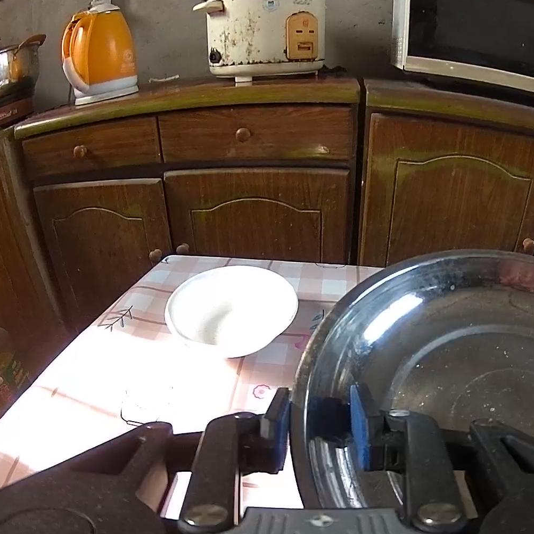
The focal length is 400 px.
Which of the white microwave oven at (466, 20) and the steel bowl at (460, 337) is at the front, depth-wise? steel bowl
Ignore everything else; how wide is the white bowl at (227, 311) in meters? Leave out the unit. 0.152
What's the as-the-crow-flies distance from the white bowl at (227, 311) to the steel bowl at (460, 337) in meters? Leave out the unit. 0.354
